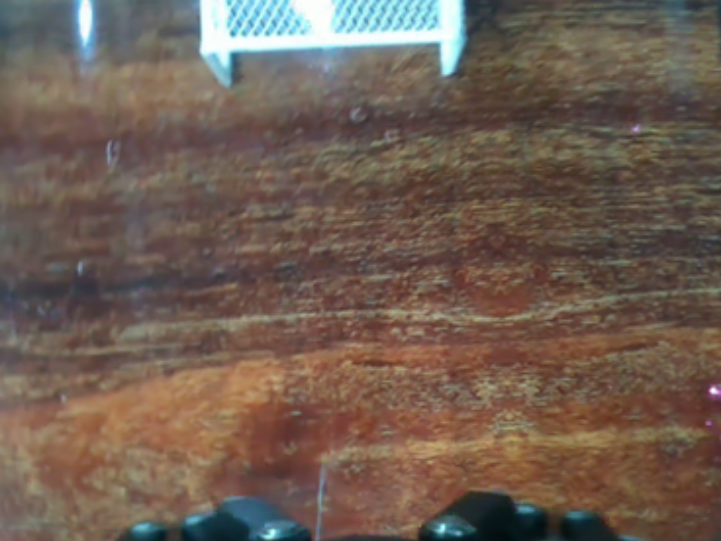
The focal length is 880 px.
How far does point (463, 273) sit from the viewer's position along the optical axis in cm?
43.7

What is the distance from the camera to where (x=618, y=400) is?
0.433 meters

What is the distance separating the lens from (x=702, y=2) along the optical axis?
1.451ft

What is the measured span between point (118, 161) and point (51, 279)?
0.066m

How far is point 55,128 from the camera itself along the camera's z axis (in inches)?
17.31

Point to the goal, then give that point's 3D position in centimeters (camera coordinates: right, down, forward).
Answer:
(332,12), at (-1.3, -11.4, 39.2)

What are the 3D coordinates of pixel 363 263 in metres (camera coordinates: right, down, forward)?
(0.001, -0.003, 0.437)

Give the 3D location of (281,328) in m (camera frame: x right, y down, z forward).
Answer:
(-0.039, 0.028, 0.436)

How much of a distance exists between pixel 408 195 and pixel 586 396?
0.133m

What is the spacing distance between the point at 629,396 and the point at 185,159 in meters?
0.248

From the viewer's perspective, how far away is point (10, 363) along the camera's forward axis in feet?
1.428

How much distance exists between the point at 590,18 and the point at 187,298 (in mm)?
245

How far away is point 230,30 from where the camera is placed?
0.382 m

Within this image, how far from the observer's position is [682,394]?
0.433m

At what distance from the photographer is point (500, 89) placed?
0.441 meters
